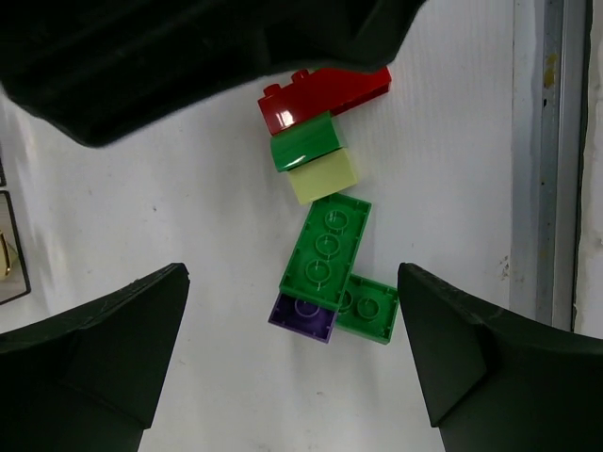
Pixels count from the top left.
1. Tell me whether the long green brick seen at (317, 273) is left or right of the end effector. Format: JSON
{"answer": "right"}
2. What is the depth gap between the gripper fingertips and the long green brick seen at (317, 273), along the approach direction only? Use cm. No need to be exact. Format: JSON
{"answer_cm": 2}
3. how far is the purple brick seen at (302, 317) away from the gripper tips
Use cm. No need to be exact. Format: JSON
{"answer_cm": 5}
